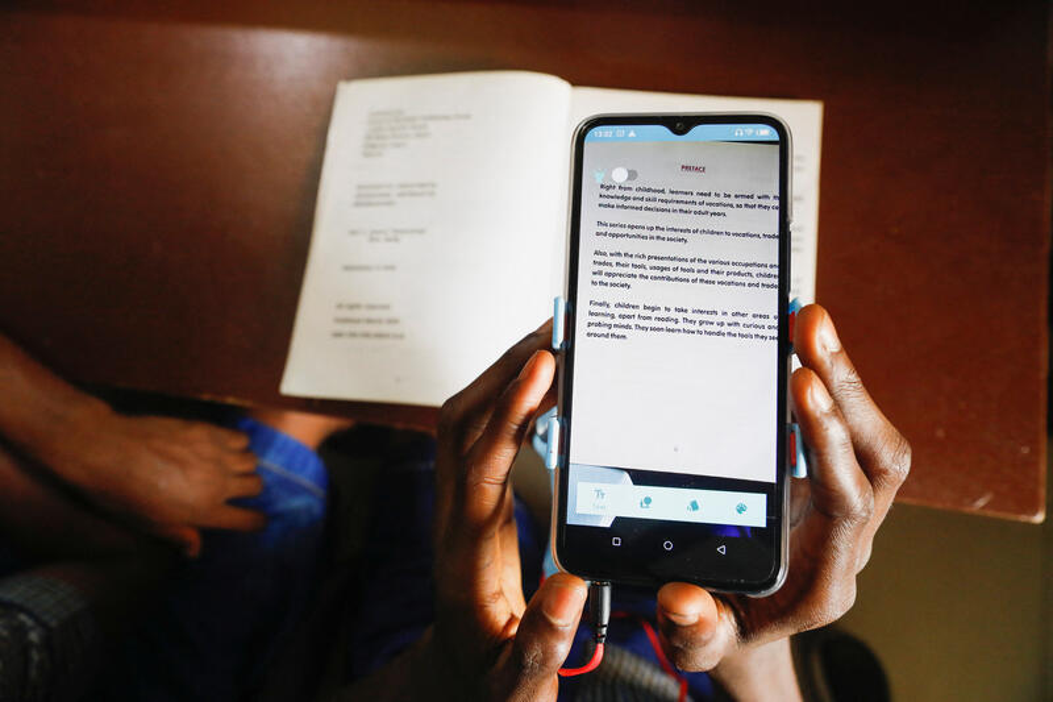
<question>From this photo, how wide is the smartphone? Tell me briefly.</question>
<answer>About 7.7 cm, judging by the image.</answer>
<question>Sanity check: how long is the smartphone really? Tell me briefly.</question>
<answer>Roughly 15.8 cm.</answer>
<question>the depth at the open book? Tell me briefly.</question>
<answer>The camera is 32.0 cm from the open book.</answer>
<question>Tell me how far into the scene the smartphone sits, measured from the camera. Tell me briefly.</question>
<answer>23.1 cm from the camera.</answer>
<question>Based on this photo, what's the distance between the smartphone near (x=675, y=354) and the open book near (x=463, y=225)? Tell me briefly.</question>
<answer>approx 13.4 cm</answer>
